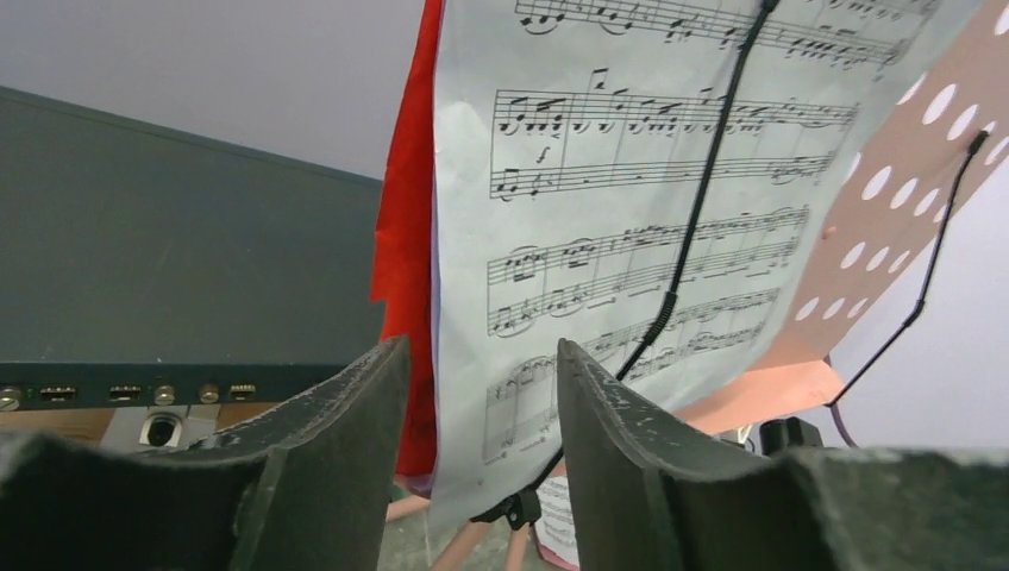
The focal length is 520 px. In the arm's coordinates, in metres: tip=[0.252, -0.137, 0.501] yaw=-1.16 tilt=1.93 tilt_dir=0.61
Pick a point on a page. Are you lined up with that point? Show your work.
Page: pixel (583, 82)
Where the gripper would land, going straight down: (482, 349)
Gap right in the image ≈ -0.011 m (measured in the arm's xy plane; from this camera angle, the point appears right of the landing spot)
Gap up in the image ≈ 0.016 m
Image right, in the arm's axes = (cos(yaw), sin(yaw)) = (cos(-1.16), sin(-1.16)) = (0.399, -0.917)
Image up, in the arm's axes = (-sin(yaw), cos(yaw)) = (0.917, 0.399)
Move = gap right × image right + gap up × image up = -0.011 × (0.399, -0.917) + 0.016 × (0.917, 0.399) = (0.010, 0.016) m
Goal = tip + move = (0.252, -0.137) + (0.010, 0.016) = (0.262, -0.121) m
Length of the move = √(0.010² + 0.016²) = 0.019 m
Lined up (within 0.02 m)? 0.019 < 0.02, so yes
